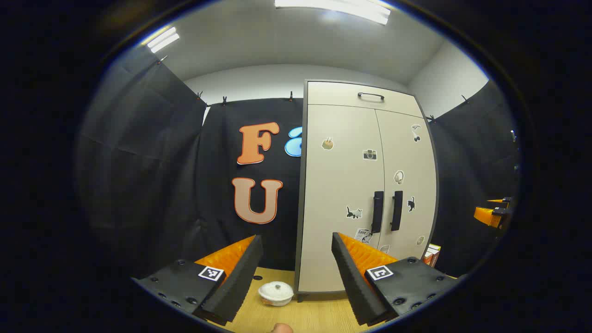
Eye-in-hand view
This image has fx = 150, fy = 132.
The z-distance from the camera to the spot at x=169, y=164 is 57.7 centimeters.
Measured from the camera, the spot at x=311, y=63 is 171.9 centimeters away.
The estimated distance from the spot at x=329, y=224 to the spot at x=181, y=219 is 78.8 centimeters.
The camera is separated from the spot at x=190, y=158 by 75.7 centimeters.
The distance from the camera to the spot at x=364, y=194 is 40.4 centimeters.
